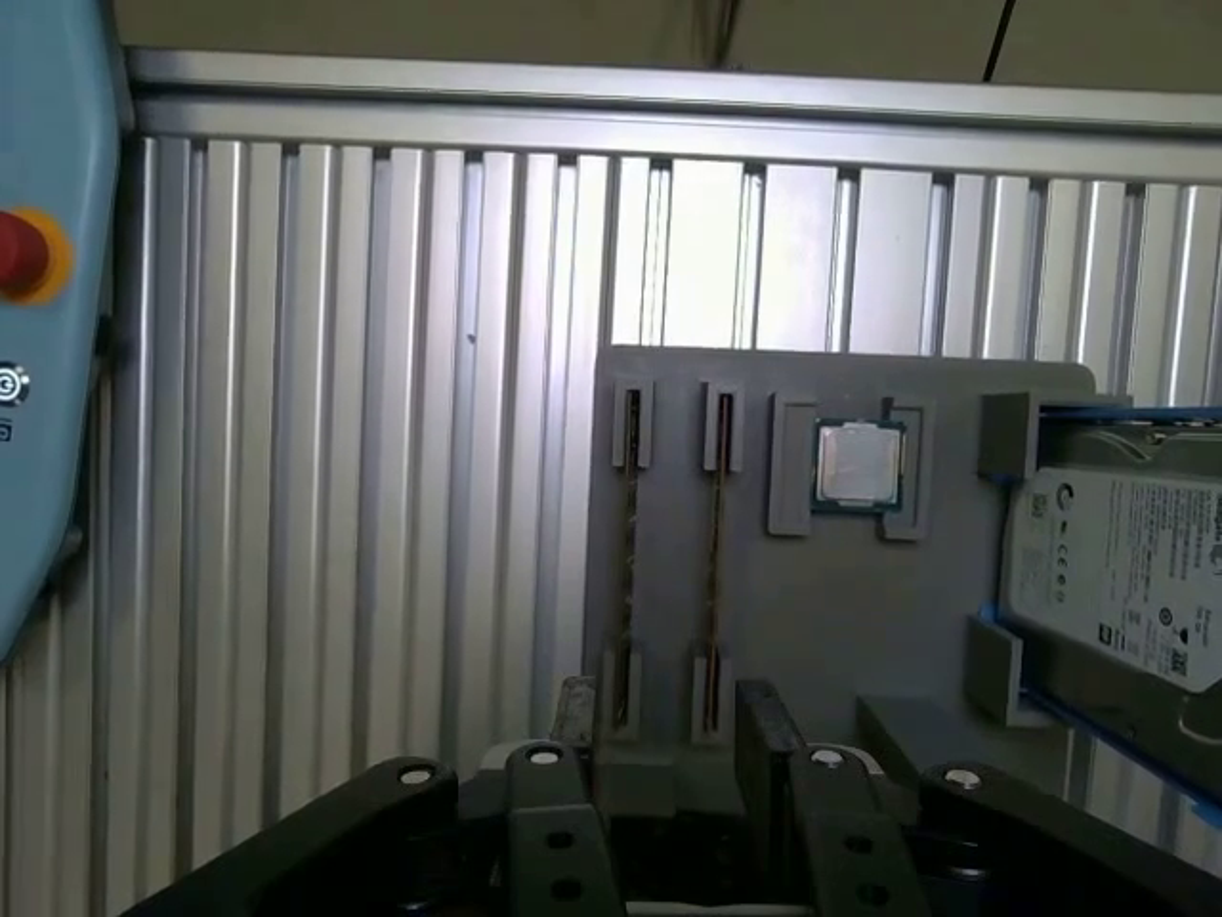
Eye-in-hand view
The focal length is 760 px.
How wide should I open the fingers to get around the processor chip?
A: 1.4 inches
B: 3.6 inches
C: 0.8 inches
D: 2.2 inches
Answer: A
